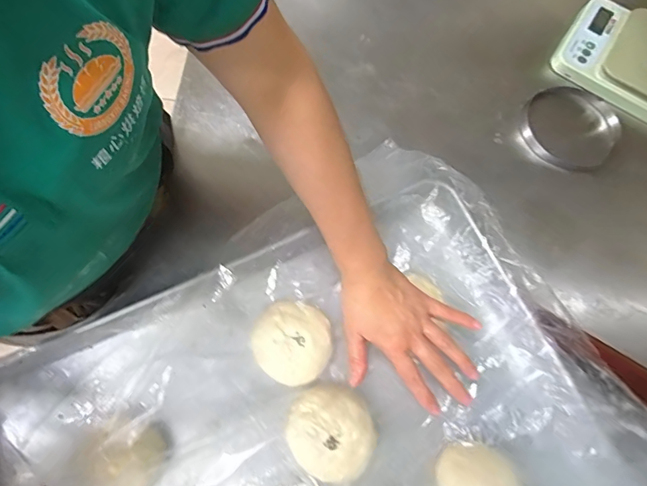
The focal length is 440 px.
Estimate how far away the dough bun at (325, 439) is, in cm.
45.3
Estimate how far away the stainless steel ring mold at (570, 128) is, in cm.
59.0
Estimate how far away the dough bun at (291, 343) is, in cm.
48.4
